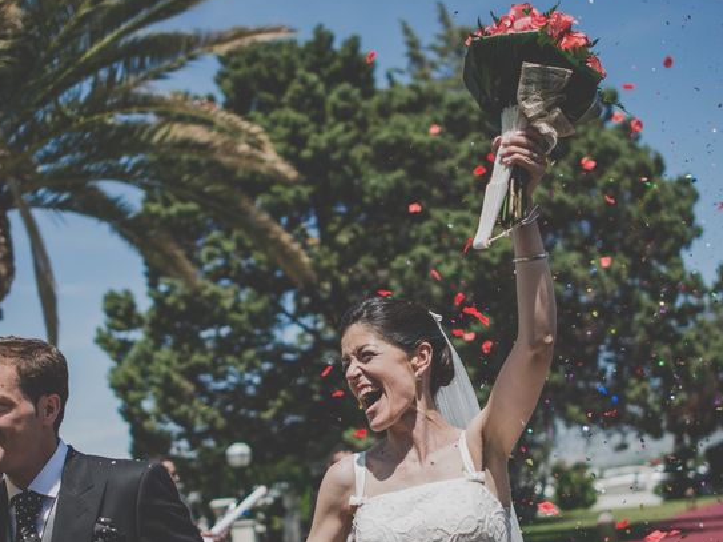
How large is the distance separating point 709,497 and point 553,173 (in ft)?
85.2

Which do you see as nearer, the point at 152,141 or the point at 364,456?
the point at 364,456

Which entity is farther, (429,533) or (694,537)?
(694,537)

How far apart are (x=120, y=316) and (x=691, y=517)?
702 inches

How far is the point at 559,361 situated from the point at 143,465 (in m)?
21.5

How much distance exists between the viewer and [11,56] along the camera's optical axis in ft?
38.8

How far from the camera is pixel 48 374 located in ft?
11.6

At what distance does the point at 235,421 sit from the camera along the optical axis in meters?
28.5

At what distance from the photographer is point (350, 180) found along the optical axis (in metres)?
28.7

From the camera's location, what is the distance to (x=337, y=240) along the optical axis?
2840 cm

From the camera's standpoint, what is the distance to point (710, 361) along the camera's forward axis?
24173 mm

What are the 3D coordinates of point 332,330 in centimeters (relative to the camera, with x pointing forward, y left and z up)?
(2856, 84, -171)

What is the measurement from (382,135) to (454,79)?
9.12 meters

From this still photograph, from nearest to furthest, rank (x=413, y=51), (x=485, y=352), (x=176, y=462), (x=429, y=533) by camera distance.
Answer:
1. (x=429, y=533)
2. (x=485, y=352)
3. (x=176, y=462)
4. (x=413, y=51)

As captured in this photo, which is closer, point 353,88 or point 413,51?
point 353,88

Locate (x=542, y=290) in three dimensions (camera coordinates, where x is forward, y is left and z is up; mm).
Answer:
(3443, -621, -69)

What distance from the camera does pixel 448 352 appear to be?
4028 mm

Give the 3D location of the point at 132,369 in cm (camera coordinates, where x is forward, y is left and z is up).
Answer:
(2930, 672, -289)

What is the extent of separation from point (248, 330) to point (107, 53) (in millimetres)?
16569

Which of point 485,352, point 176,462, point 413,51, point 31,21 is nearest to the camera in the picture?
point 31,21

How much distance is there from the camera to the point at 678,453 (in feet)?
57.5

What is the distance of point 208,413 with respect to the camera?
28.2 metres

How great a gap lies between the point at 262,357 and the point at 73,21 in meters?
17.5
